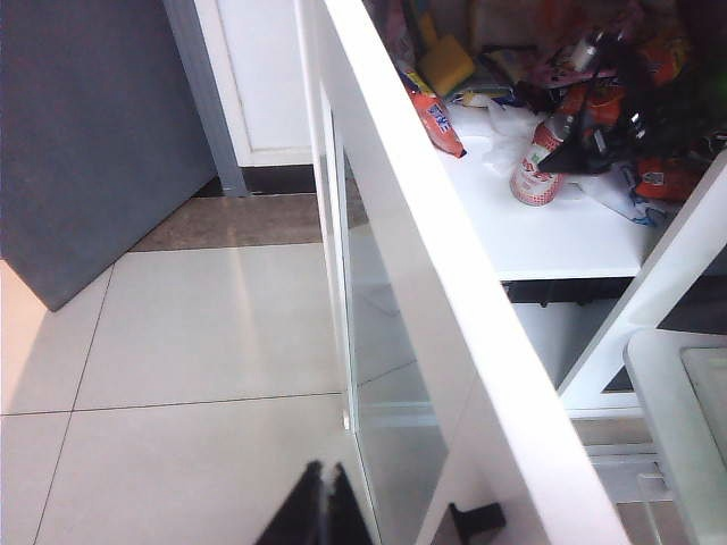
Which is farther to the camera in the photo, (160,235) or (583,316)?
(160,235)

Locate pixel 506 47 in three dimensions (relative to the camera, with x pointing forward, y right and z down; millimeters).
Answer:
(895, 229, -392)

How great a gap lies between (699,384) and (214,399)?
85.8 cm

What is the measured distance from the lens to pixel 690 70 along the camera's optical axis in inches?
17.26

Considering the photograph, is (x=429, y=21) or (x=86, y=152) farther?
(x=86, y=152)

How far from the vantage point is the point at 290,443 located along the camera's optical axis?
1.014 m

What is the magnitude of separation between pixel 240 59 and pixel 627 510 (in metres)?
1.161

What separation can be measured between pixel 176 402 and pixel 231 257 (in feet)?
1.272

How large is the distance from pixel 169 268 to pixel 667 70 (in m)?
1.097

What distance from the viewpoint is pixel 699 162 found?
26.69 inches

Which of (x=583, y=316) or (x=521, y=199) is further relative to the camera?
(x=583, y=316)

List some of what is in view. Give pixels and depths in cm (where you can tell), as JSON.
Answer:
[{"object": "cabinet shelf", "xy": [557, 233], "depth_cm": 69.3}, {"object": "tiled floor", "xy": [172, 341], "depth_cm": 115.2}, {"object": "can", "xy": [536, 169]}]

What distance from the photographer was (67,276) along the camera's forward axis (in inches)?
46.14

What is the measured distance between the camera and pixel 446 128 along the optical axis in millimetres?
727

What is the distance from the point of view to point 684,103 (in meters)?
0.440

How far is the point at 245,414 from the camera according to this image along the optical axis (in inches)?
41.26

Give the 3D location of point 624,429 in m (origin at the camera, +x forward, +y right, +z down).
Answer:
(1.009, 0.488, 0.304)

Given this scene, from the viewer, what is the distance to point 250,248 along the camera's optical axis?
131.6 cm
